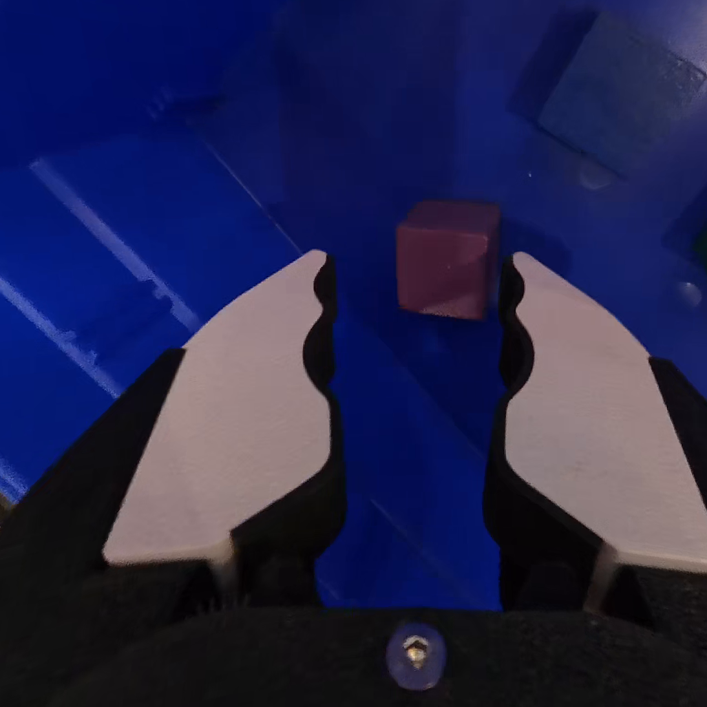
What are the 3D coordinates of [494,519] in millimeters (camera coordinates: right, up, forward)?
(21, -24, 77)

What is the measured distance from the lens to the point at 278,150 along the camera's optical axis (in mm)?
159

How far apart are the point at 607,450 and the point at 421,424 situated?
0.114 metres

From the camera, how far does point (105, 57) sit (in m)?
0.112

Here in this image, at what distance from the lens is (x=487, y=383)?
0.594ft

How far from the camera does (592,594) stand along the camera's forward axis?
6.6 cm

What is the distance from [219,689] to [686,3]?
0.148 metres

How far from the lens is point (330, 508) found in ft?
0.255

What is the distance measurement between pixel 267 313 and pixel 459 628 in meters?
0.068

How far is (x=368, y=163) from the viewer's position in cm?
15.1

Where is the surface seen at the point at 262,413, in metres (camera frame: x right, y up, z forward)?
(-0.013, -0.008, 0.085)

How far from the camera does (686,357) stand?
0.148 m

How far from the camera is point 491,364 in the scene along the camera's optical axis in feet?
0.577

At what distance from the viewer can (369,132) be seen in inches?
5.74

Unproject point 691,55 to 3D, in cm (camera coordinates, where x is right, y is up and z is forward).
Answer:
(8.0, 7.1, 10.6)
